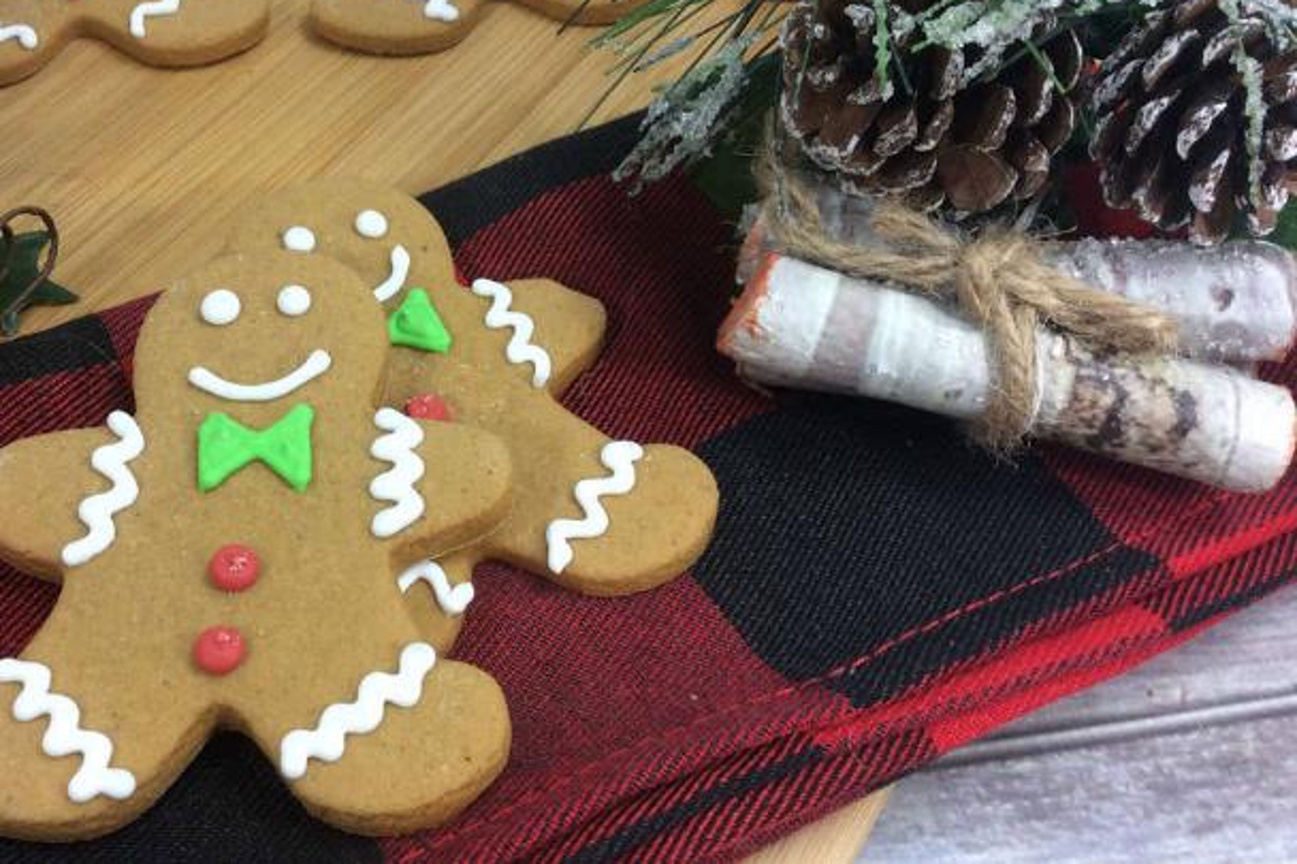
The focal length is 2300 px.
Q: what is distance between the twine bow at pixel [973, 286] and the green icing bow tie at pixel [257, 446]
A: Around 0.145 meters, point to point.
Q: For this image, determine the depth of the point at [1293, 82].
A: Roughly 0.438 meters from the viewpoint.
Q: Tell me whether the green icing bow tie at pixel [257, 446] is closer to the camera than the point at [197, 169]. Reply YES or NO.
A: YES
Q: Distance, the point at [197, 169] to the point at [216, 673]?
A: Straight line: 0.179 meters.
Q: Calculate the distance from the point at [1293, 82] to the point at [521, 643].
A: Around 0.182 meters.
